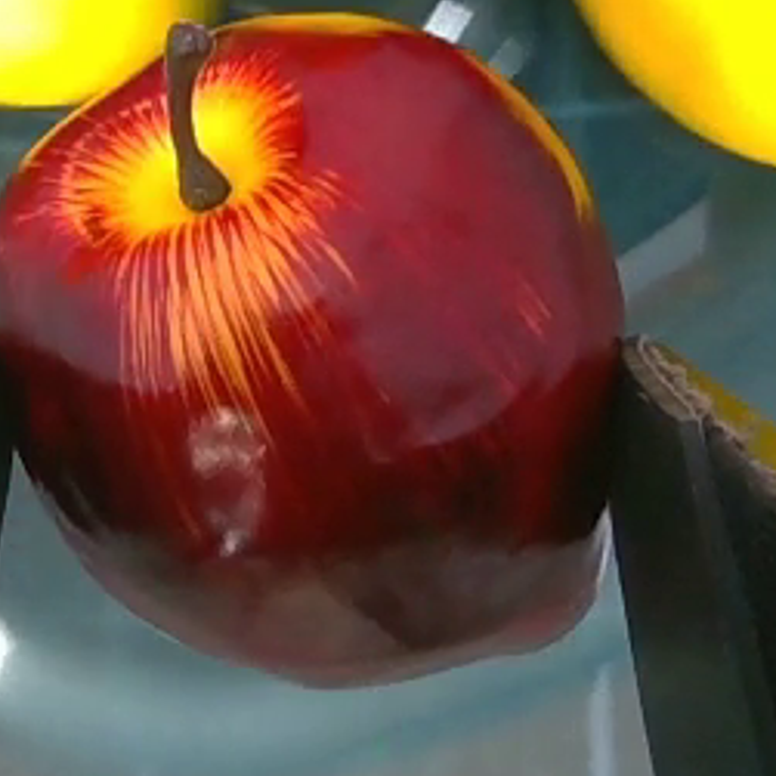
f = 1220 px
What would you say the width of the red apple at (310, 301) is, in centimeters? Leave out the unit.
6.7

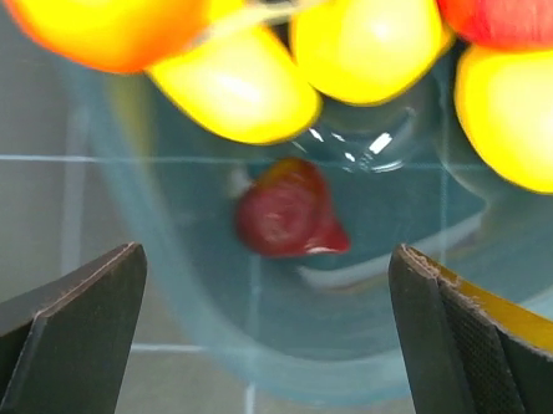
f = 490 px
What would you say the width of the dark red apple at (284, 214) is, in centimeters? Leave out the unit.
4.6

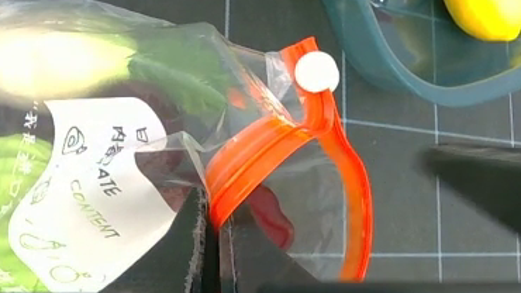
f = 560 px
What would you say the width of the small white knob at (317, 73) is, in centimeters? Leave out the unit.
1.6

